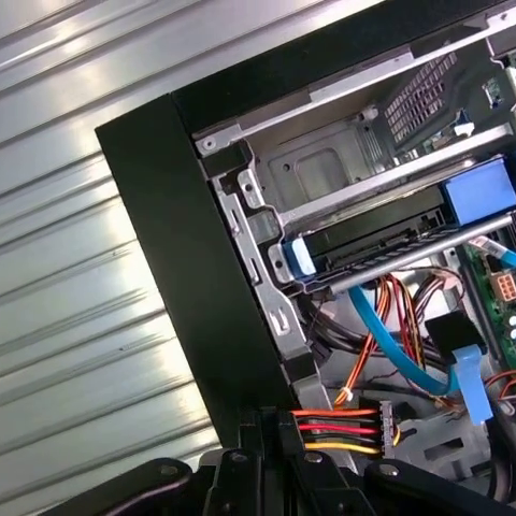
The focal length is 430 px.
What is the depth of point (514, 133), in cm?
18.2
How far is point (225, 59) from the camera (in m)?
0.344
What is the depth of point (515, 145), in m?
0.184
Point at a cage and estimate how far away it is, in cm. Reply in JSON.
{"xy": [326, 173], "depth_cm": 33.7}
